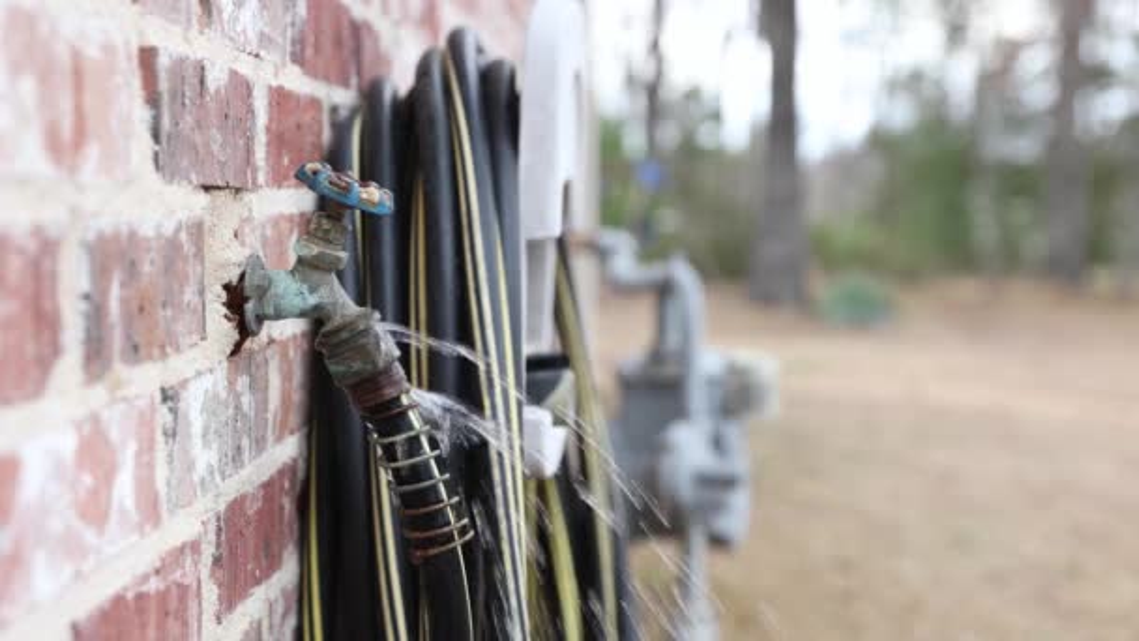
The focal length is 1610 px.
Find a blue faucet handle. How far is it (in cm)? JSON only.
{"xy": [345, 188], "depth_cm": 81.2}
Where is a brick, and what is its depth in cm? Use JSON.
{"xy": [229, 418], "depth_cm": 83.3}
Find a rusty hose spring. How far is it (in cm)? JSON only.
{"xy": [413, 465], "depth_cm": 84.2}
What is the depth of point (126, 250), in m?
0.718
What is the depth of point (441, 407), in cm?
93.8
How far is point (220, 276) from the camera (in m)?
0.819
